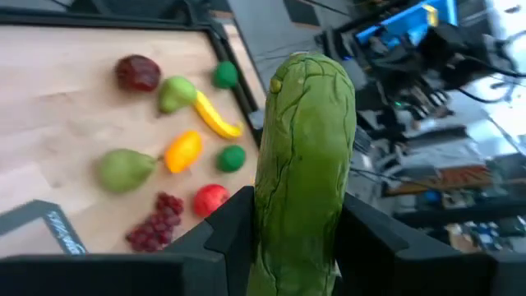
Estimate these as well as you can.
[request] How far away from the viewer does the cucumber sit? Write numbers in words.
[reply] three inches
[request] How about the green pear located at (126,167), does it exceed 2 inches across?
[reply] yes
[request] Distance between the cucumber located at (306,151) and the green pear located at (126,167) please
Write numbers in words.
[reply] sixteen inches
